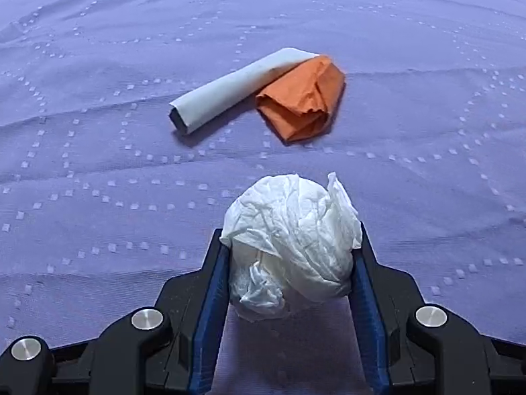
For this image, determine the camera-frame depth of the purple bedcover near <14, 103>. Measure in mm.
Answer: Its depth is about 205 mm.
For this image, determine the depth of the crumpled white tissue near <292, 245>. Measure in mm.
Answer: Its depth is about 101 mm.
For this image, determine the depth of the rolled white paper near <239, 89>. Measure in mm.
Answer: Its depth is about 202 mm.
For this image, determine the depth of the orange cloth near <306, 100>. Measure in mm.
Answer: Its depth is about 193 mm.
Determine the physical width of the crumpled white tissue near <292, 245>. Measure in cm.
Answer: About 3 cm.
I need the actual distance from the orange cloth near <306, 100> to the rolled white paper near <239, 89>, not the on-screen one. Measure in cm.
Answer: That's roughly 3 cm.
